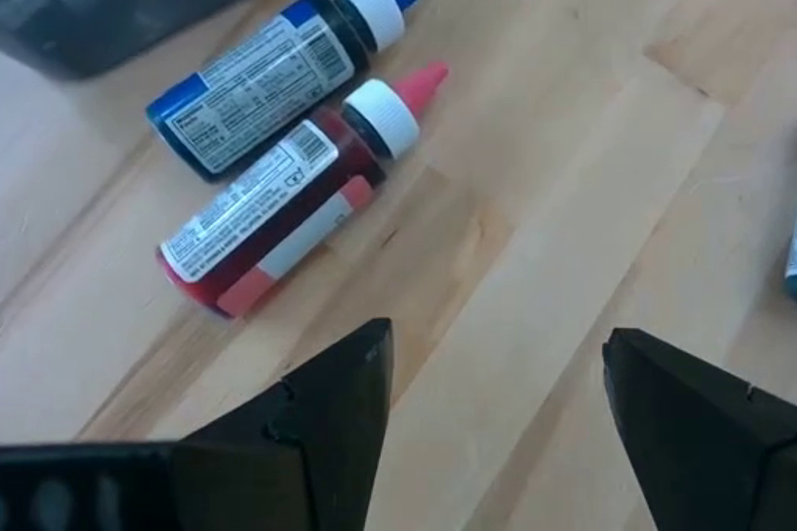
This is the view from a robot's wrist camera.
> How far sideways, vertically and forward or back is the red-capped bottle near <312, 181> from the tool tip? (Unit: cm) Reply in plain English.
The three-part move needed to put the fingertips on the red-capped bottle near <312, 181> is 5.7 cm to the left, 2.1 cm up and 6.7 cm forward.
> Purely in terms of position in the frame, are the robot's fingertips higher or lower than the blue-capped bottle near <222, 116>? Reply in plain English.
In the frame, the robot's fingertips appear lower than the blue-capped bottle near <222, 116>.
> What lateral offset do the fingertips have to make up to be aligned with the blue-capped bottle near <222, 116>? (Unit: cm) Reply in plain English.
To be in line with the blue-capped bottle near <222, 116>, the fingertips should slide 9.0 cm to the left.
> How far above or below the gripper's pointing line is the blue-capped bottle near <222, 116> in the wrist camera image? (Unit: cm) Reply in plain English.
Looking through the wrist camera, the vertical separation between the gripper's forward line and the blue-capped bottle near <222, 116> is 4.1 cm up.
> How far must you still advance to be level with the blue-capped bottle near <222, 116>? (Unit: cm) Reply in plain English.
The forward distance from the fingertips along the gripper's axis to the blue-capped bottle near <222, 116> is 8.0 cm.
